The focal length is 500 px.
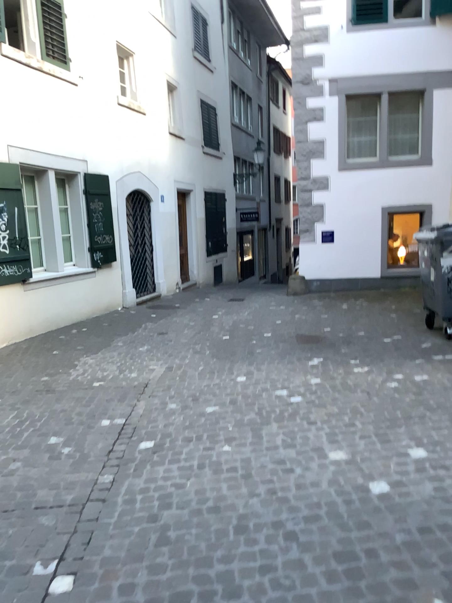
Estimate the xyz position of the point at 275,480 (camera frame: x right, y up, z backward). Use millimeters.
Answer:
(283, -1040, -2799)

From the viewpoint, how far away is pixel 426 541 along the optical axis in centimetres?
213

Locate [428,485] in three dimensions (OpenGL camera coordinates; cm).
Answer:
(104, -98, -256)

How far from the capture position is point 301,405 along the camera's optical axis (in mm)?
3943

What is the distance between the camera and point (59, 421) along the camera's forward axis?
13.4 feet

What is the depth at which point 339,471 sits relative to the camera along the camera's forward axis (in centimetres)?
282

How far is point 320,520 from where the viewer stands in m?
2.36

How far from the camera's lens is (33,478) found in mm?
3123

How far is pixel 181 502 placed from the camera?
270 cm

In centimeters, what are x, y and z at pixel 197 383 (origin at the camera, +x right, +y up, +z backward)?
(-26, -86, -482)

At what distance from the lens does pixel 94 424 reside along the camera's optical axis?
3.99 m

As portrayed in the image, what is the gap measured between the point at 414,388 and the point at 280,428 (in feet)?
4.04

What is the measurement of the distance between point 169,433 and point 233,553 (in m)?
1.56

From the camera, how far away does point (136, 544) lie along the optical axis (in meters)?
2.35

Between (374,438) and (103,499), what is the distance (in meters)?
1.70

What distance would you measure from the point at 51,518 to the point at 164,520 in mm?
625
